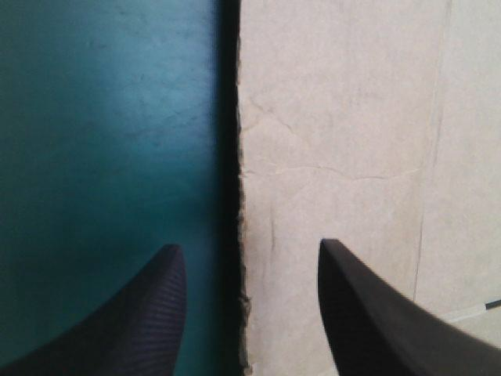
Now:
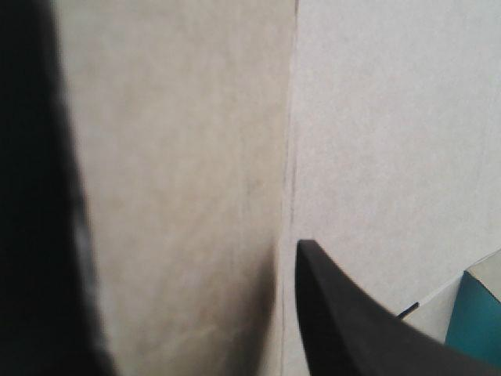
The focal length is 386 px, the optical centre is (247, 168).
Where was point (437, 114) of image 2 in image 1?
out of view
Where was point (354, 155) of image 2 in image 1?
[494, 122]
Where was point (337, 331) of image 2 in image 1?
on the gripper
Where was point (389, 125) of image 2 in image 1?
out of view
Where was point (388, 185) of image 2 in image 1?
out of view
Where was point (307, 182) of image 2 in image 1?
[450, 135]
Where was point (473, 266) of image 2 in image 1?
out of view
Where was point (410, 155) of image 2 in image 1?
out of view
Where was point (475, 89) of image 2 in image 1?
out of view
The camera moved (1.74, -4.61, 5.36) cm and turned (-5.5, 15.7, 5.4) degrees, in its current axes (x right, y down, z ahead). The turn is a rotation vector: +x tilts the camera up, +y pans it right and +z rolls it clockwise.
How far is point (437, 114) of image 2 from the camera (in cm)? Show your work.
Same point in image 1: out of view, so can't triangulate
Depth ~ 19.7 cm
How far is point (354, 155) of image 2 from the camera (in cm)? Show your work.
Same point in image 1: (494, 122)
Lens distortion: small
With the camera's turn undone = (494, 122) rotated by (5.5, -15.7, -5.4) degrees = (361, 75)
Shift in y = 75 - 155 = -80 px
Pixels from centre = 75 - 168 = -93 px
Depth = (focal length * move down - pixels from centre * move ahead) / shift = (386 * (-4.61) - (-93) * 5.36) / (-80) = (-1779.46 - (-498.48)) / (-80) = -1280.98 / (-80) = 16.0 cm
